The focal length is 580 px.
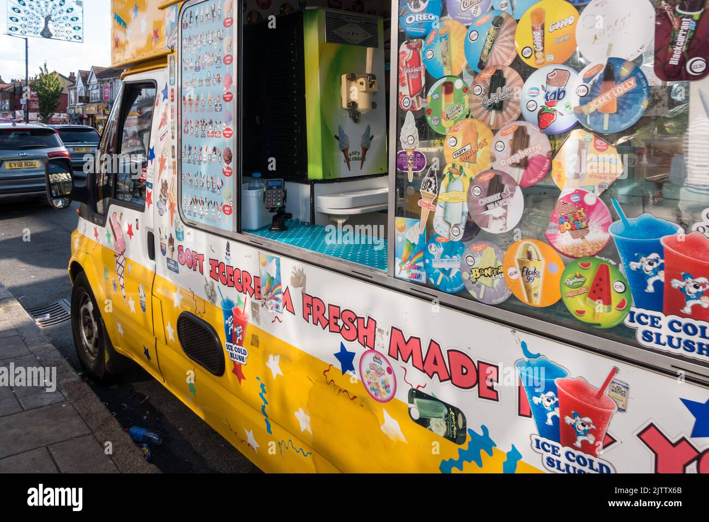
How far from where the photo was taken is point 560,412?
149 centimetres

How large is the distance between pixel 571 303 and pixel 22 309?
6.18 meters

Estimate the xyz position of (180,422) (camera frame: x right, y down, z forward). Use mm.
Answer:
(-1239, 1153, 4145)

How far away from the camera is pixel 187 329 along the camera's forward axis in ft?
10.4

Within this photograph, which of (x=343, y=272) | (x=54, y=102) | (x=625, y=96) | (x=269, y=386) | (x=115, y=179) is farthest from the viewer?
(x=54, y=102)

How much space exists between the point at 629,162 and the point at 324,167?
81.9 inches

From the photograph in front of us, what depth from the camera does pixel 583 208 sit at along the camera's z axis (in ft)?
4.61

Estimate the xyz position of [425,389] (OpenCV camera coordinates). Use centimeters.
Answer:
(22, 40, 183)

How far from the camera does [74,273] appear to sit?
15.8 feet

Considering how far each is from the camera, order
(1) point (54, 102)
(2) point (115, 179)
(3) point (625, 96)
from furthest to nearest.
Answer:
(1) point (54, 102)
(2) point (115, 179)
(3) point (625, 96)

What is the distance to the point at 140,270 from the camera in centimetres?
364

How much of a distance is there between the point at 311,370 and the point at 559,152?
1308 mm

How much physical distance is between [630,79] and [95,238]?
394 cm

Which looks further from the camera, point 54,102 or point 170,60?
point 54,102

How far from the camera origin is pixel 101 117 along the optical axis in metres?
45.5

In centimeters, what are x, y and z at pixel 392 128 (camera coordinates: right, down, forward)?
(12, -42, 186)

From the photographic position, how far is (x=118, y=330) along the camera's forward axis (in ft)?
13.4

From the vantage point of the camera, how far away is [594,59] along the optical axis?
1.36m

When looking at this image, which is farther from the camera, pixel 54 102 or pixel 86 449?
pixel 54 102

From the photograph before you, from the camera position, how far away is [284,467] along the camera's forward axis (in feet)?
8.37

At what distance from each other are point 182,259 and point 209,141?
69 cm

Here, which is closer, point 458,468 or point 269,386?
point 458,468
